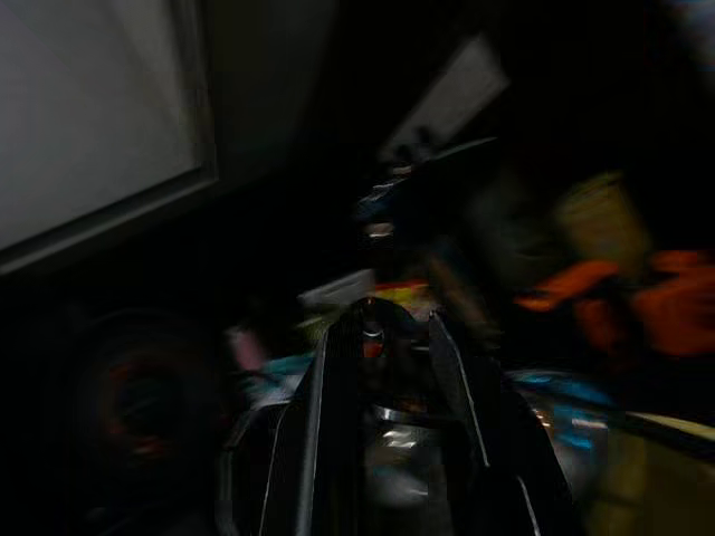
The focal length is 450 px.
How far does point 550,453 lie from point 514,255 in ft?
1.426

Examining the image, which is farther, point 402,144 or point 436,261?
point 402,144

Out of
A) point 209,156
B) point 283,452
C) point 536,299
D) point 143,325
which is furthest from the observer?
point 209,156

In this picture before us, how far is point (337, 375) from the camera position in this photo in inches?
3.16

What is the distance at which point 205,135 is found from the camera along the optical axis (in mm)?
951

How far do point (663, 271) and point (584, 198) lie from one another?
0.439 feet

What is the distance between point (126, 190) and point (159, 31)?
45.7 centimetres

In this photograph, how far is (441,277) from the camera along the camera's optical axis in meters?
0.505

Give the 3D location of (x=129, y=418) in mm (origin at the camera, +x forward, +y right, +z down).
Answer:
(800, -403, 280)

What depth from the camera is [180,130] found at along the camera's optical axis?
2.965 ft

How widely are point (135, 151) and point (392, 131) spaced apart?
0.512 meters

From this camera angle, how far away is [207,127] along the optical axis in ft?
3.051

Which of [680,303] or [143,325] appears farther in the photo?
[143,325]

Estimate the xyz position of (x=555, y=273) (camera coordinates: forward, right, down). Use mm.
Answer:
(486, 210, 15)

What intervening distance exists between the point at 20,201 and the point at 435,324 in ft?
3.464

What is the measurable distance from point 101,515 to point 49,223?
61.3 centimetres

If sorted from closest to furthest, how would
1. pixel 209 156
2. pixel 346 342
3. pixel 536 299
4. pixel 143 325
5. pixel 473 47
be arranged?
pixel 346 342
pixel 536 299
pixel 473 47
pixel 143 325
pixel 209 156

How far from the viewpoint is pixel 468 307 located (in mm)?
503

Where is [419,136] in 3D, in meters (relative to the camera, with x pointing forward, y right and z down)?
(0.844, 0.113, -0.226)

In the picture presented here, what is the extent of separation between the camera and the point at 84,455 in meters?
0.791

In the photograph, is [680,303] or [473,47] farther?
[473,47]

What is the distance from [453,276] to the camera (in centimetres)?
49.7

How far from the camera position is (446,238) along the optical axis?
47.7 centimetres
